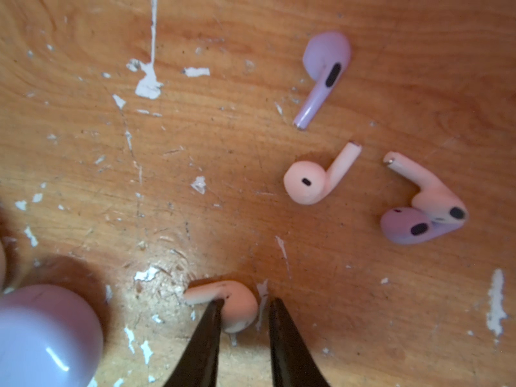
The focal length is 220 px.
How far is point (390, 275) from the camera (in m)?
0.10
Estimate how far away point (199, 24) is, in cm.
8.8
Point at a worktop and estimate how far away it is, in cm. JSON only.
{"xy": [77, 140], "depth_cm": 9.3}
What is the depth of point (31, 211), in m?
0.10
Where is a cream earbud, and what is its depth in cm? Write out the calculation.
Location: (240, 311)
Edges: (202, 284), (253, 322)
Span in the image = √((253 - 202)² + (322 - 284)²) = 64 px
True span ≈ 2.7 cm
Depth = focal length × true span / span in the image = 220 × 2.7 / 64 = 9.3 cm
